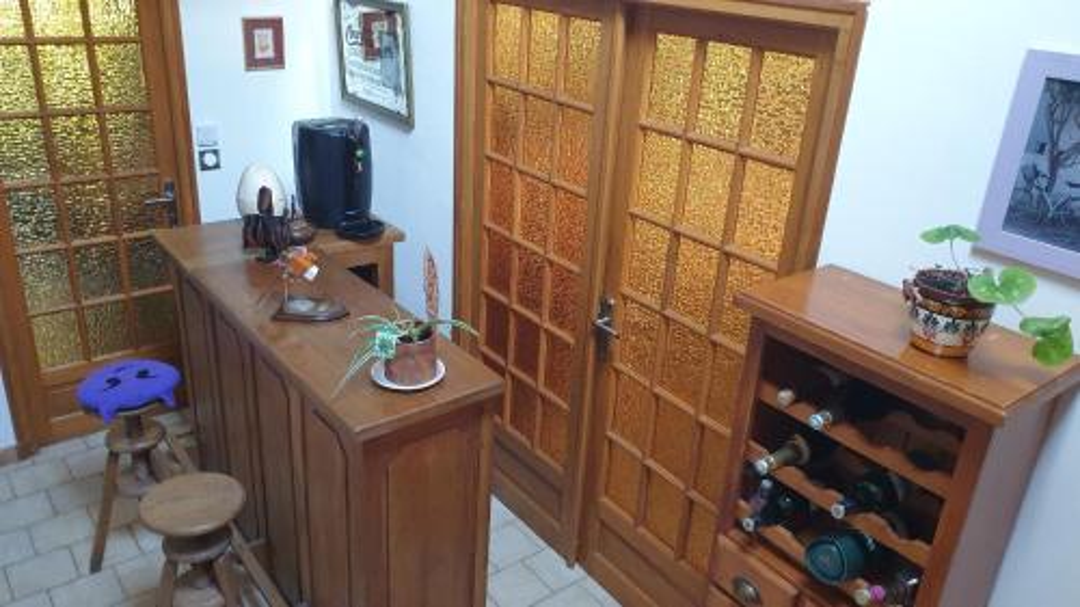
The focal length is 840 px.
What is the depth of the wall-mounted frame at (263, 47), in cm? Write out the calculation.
Endpoints: (263, 17), (263, 70)
Actual size ≈ 22.8 cm
Size in pixels = 70 - 17 = 53 px
Distance from the camera = focal length · actual size / size in pixels = 840 · 22.8 / 53 = 361.4 cm
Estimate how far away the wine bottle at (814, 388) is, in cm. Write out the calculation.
Endpoints: (777, 390), (847, 389)
Actual size ≈ 14.6 cm
Size in pixels = √((847 - 777)² + (390 - 389)²) = 70 px
Distance from the camera = focal length · actual size / size in pixels = 840 · 14.6 / 70 = 175.2 cm
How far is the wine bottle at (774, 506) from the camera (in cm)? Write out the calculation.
Endpoints: (778, 483), (748, 533)
Actual size ≈ 12.9 cm
Size in pixels = √((778 - 748)² + (533 - 483)²) = 58 px
Distance from the camera = focal length · actual size / size in pixels = 840 · 12.9 / 58 = 186.8 cm
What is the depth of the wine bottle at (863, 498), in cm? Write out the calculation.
Endpoints: (829, 507), (906, 494)
Actual size ≈ 15.5 cm
Size in pixels = √((906 - 829)² + (507 - 494)²) = 78 px
Distance from the camera = focal length · actual size / size in pixels = 840 · 15.5 / 78 = 166.9 cm
